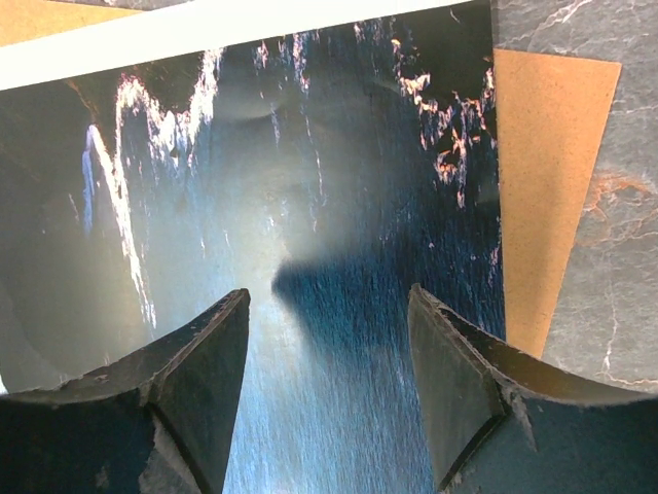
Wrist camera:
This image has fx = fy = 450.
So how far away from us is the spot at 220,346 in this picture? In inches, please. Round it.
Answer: 4 inches
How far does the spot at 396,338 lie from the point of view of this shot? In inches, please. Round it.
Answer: 6 inches
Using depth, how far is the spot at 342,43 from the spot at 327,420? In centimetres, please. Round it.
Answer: 13 centimetres
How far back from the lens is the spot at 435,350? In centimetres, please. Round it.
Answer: 11 centimetres
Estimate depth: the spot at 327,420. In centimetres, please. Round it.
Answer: 17 centimetres
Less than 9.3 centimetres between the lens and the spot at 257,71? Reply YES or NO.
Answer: NO
